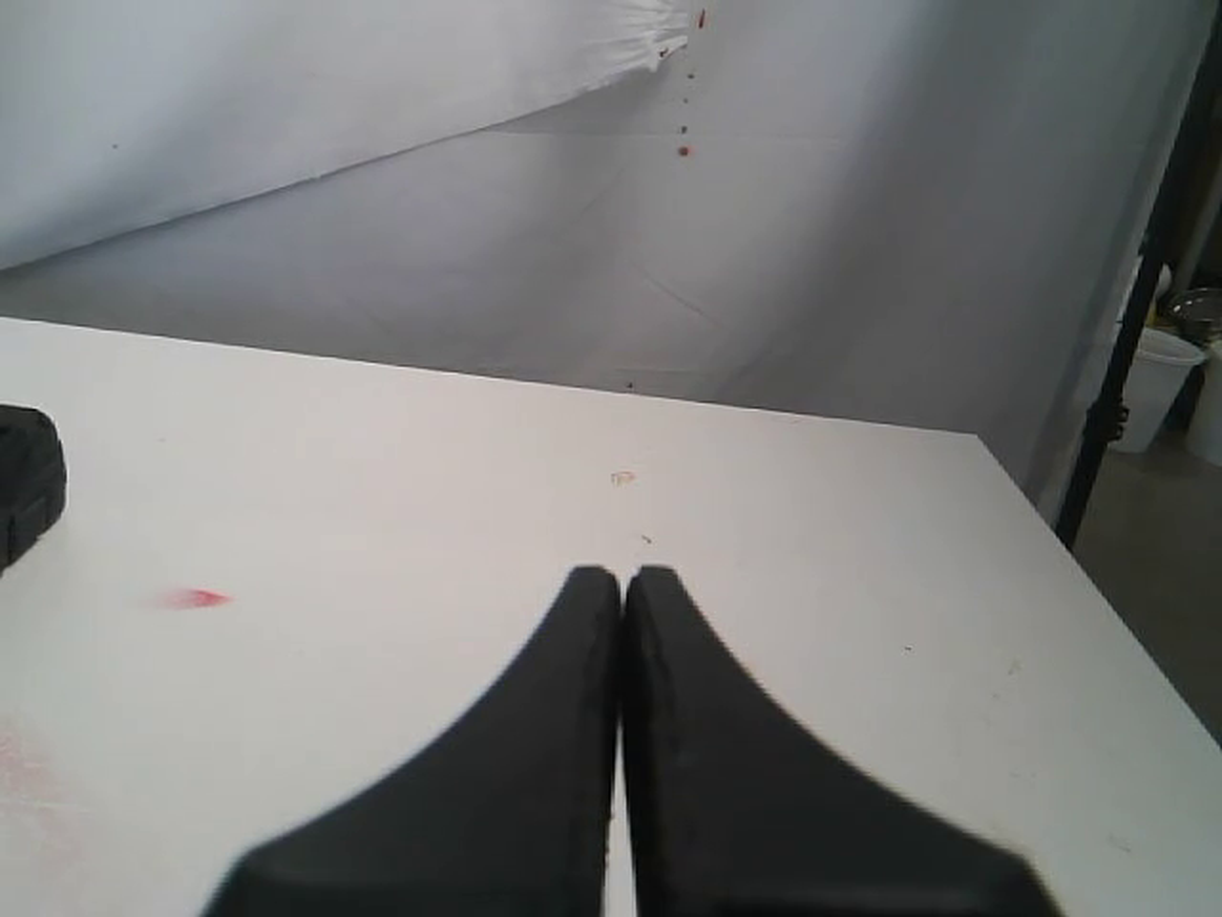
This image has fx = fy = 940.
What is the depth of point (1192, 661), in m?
1.74
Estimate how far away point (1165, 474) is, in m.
2.49
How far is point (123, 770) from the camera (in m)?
0.35
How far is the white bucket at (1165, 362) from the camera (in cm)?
250.9
